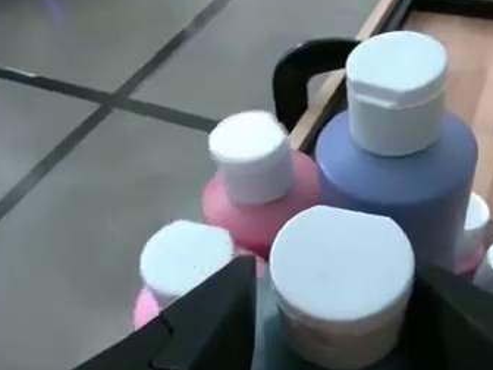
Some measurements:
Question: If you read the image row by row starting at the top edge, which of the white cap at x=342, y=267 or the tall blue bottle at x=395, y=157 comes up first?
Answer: The tall blue bottle.

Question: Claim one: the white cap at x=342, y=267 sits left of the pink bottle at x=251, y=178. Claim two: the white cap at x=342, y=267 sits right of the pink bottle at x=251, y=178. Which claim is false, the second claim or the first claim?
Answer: The first claim.

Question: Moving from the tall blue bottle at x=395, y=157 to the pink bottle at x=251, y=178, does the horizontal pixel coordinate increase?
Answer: No.

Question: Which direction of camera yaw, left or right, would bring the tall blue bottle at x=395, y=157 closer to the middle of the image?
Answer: Right.

